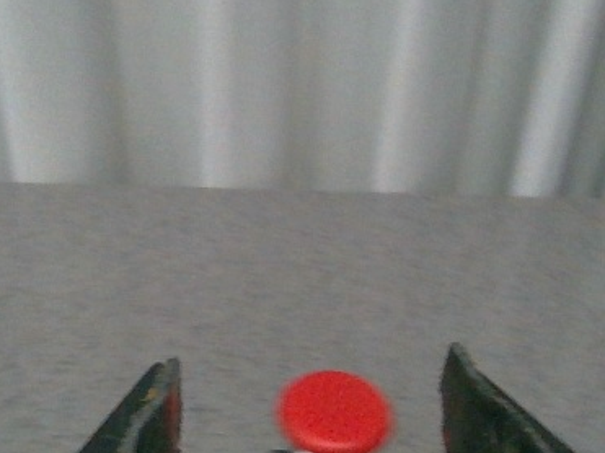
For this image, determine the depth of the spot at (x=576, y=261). About 47.8 centimeters.
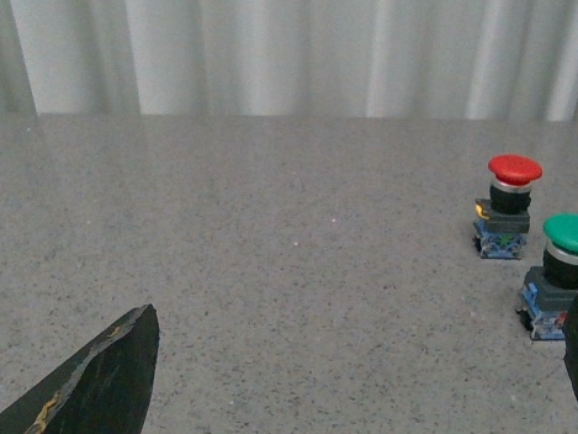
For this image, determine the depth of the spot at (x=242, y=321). About 32.3 centimeters.
